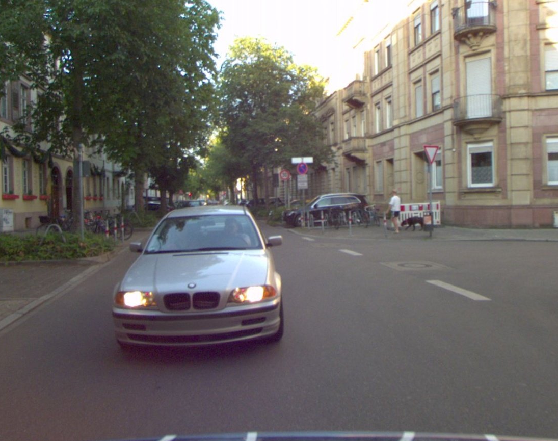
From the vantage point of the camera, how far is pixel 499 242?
52.8 feet

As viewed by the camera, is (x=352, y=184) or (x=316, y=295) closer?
(x=316, y=295)

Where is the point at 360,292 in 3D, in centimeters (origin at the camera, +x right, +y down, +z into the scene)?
(134, 120, 790)

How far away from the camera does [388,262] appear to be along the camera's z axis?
11185mm

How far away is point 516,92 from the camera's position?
1804 cm

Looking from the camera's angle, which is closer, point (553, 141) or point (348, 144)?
point (553, 141)

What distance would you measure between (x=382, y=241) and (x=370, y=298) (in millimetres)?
10158

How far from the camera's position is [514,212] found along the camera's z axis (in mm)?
18331

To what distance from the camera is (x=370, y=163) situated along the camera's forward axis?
97.2ft

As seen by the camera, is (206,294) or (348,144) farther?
(348,144)

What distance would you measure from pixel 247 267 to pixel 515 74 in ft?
55.7

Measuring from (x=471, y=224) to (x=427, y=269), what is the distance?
32.5ft

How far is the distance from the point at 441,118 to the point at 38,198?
827 inches

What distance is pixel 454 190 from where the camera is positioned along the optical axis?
65.3 feet

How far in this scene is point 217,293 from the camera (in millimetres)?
4423

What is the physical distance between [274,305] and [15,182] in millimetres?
21587

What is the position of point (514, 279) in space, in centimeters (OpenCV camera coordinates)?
(441, 110, 907)

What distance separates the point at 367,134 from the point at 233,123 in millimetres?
11853

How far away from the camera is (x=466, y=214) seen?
19.3 metres

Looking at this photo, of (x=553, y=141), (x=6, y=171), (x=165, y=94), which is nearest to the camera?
(x=165, y=94)

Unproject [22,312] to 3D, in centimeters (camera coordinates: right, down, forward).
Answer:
(-400, 142, 705)

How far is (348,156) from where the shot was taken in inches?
1229

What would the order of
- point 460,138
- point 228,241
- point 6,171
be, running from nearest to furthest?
point 228,241
point 460,138
point 6,171
